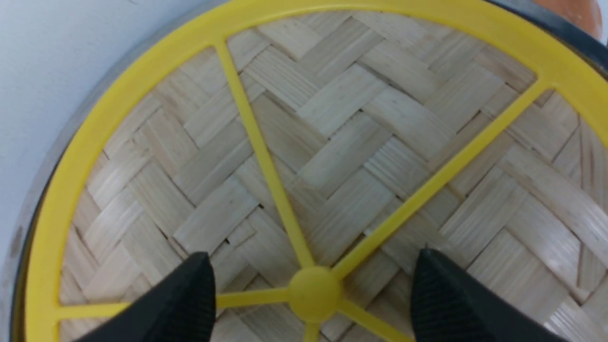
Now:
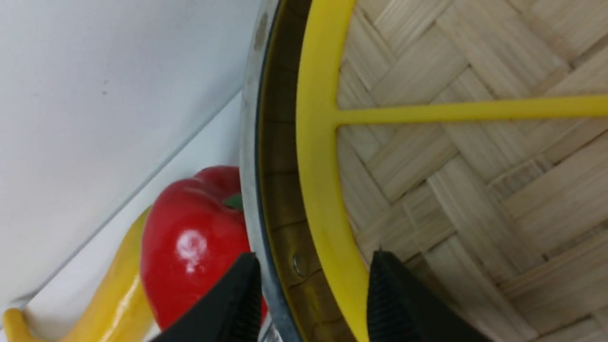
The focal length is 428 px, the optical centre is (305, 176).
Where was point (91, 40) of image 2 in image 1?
out of view
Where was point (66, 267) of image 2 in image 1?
out of view
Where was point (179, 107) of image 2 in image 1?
out of view
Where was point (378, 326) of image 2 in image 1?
on the gripper
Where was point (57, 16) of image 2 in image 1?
out of view
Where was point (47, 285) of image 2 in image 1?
out of view
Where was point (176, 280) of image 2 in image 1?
out of view
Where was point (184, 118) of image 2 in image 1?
out of view
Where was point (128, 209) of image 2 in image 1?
out of view
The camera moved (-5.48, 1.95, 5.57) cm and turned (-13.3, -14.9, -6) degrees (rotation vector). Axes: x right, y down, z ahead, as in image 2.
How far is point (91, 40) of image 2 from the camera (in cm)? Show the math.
In image 1: out of view, so can't triangulate
Depth by eye ≈ 16.1 cm
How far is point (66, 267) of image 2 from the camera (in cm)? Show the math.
In image 1: out of view, so can't triangulate
Depth by eye ≈ 28.1 cm
